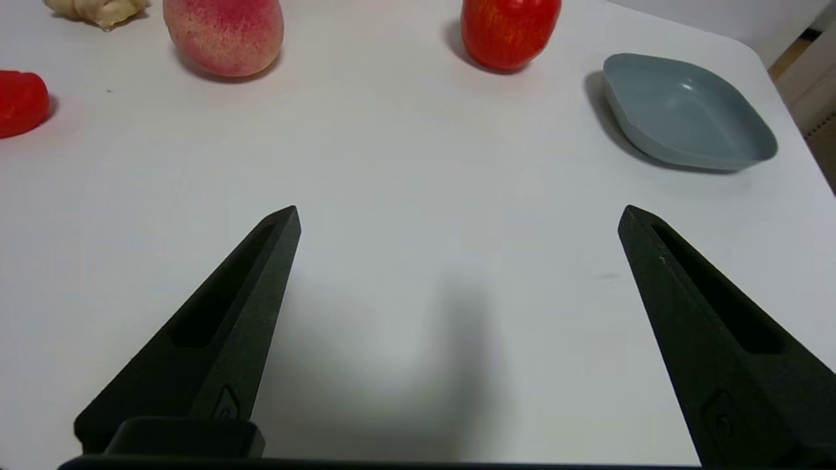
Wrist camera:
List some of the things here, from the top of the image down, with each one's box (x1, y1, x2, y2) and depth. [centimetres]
- pink peach: [163, 0, 284, 77]; 26.7 cm
- red apple: [460, 0, 562, 71]; 33.0 cm
- gray plastic bowl: [603, 54, 778, 171]; 37.3 cm

